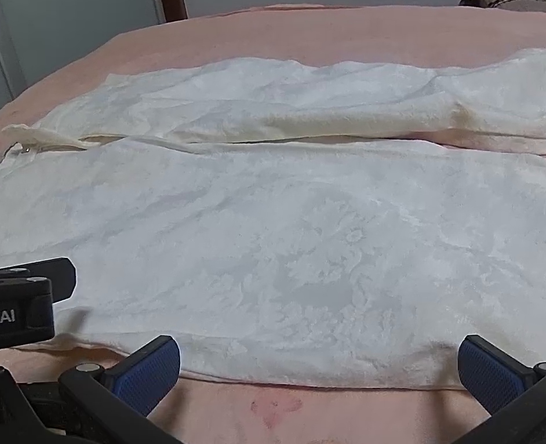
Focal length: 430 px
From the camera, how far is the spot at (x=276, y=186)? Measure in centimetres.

28.4 centimetres

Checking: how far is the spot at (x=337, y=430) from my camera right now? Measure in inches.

6.2 inches

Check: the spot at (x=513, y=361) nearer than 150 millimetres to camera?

Yes

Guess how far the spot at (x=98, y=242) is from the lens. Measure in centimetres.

27.0 centimetres

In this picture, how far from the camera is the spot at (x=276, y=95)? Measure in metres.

0.405 metres

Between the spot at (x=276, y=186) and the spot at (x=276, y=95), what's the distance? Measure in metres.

0.156 metres

